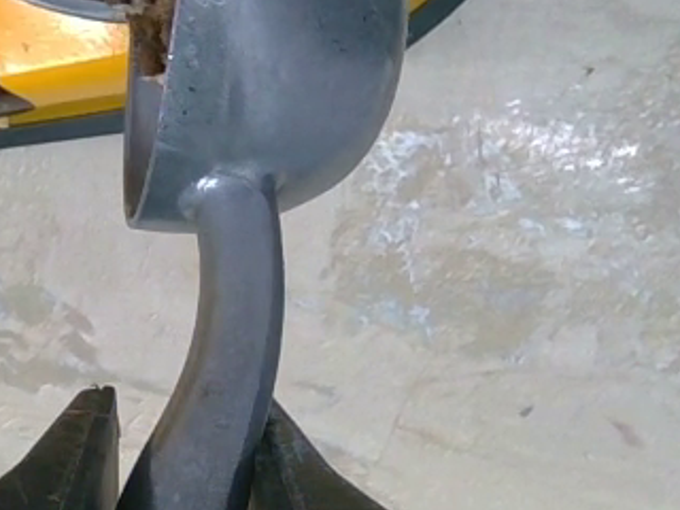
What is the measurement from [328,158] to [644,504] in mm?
267

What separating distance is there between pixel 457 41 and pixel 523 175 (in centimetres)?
4.7

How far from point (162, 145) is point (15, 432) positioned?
263 millimetres

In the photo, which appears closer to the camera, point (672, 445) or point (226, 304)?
point (226, 304)

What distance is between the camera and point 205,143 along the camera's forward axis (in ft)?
0.43

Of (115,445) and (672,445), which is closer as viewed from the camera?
(115,445)

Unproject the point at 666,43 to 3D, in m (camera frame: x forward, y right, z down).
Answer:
(0.270, 0.087, -0.057)

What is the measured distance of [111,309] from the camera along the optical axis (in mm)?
322

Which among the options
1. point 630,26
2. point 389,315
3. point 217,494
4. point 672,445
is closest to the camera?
point 217,494

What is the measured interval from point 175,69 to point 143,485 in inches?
2.20

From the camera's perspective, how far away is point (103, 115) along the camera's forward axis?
0.28 meters

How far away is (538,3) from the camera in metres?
0.27

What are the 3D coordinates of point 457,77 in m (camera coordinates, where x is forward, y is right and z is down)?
(0.276, 0.032, -0.050)

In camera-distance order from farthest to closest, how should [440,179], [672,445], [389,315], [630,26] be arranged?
[672,445]
[389,315]
[440,179]
[630,26]

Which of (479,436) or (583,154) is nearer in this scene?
(583,154)

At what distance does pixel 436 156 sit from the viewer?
289 mm

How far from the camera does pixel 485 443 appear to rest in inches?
13.63

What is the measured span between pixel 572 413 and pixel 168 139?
243 mm

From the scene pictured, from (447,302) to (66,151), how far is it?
13.5cm

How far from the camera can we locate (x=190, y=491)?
112 millimetres

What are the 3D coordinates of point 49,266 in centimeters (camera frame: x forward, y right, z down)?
(31.3, -10.2, 0.4)

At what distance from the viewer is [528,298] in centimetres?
31.4

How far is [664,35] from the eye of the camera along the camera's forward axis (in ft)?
0.88
